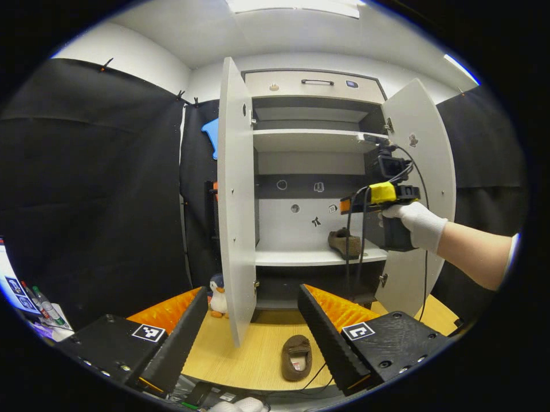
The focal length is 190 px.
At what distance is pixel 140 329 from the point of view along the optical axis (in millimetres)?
52

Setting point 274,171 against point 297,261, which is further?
point 274,171

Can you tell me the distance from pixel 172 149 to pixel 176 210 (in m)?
0.434

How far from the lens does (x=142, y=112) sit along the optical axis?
25.37 inches

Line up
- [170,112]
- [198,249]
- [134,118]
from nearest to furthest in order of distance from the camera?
[134,118]
[170,112]
[198,249]

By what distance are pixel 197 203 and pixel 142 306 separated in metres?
0.798

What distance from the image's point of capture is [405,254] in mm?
409

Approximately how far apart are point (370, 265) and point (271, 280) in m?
0.414

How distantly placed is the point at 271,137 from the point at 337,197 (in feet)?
1.401

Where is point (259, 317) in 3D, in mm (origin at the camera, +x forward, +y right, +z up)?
(585, -45, -492)

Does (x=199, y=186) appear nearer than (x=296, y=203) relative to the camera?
No

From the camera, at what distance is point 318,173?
79.5 cm

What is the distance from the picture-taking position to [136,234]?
26.97 inches

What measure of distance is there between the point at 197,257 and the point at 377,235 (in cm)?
109.2

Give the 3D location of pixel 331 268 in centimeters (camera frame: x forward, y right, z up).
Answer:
(75.9, 26.2, -31.8)

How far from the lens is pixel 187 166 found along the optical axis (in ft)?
3.461

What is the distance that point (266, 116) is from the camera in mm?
713

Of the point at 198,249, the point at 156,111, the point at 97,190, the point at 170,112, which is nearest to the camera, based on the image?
the point at 97,190

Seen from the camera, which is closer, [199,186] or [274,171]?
[274,171]

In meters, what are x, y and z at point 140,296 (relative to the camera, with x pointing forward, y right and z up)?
(0.636, -0.671, -0.534)

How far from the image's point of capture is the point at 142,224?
73.1cm

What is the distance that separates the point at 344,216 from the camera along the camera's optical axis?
798 mm

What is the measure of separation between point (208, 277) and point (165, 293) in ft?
1.188
